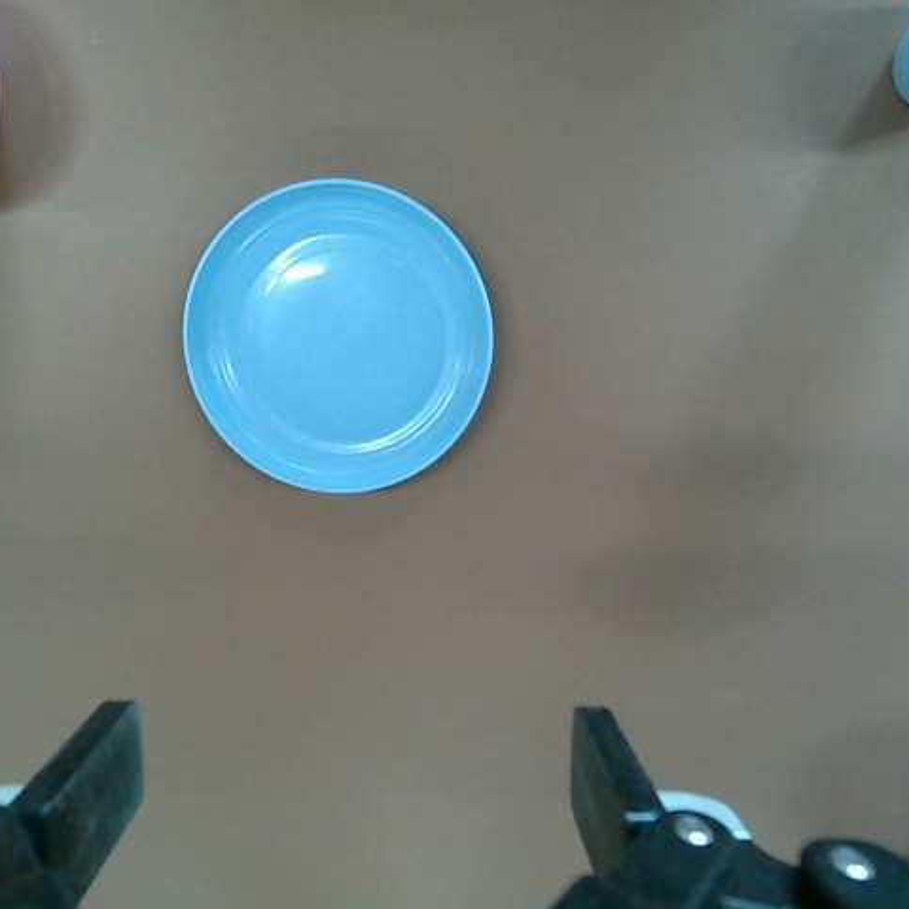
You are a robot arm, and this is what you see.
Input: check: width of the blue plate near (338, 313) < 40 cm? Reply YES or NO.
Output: YES
